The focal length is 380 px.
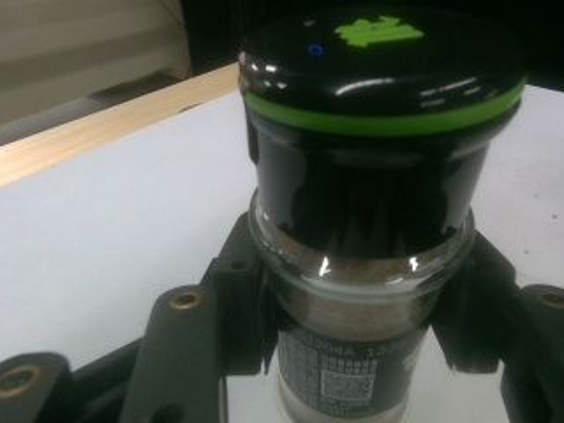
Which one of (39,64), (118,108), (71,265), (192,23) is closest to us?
(71,265)

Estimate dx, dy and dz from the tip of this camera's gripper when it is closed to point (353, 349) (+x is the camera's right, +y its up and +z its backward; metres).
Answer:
(-0.005, -0.018, 0.043)

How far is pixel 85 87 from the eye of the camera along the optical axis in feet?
4.572

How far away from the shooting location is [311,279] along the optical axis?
62 mm

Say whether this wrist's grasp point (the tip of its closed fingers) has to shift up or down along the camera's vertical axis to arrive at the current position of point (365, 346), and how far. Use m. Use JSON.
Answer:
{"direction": "down", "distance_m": 0.017}

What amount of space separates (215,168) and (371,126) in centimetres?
24.5

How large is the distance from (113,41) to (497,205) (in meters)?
1.521

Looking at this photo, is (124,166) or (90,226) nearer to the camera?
(90,226)

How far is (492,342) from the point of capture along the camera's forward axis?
0.205 feet

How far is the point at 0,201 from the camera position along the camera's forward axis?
0.255 metres

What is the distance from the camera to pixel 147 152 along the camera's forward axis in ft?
0.982

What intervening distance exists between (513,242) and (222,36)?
161.5 centimetres

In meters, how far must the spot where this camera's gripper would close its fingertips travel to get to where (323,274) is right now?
0.053

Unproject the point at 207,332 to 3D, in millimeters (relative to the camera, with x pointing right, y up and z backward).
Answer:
(-11, -19, -60)

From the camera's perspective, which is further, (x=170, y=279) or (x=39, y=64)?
(x=39, y=64)

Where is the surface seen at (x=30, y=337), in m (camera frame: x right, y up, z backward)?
(-0.113, -0.057, -0.180)

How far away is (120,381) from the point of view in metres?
0.067

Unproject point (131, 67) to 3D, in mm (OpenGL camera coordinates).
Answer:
(-575, 552, -1509)

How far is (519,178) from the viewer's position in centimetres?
26.7

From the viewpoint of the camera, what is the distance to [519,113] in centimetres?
34.9

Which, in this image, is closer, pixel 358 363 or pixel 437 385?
pixel 358 363

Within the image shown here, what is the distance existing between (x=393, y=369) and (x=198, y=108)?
0.324 metres

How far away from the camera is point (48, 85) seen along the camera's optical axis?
129.5 centimetres

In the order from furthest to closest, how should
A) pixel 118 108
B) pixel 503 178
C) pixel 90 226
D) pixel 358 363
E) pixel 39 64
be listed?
pixel 39 64 > pixel 118 108 > pixel 503 178 > pixel 90 226 > pixel 358 363

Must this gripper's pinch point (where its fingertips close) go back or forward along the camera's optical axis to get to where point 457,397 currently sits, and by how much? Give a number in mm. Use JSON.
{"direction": "forward", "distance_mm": 39}

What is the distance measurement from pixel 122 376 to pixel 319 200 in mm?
46

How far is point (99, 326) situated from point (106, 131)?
9.61 inches
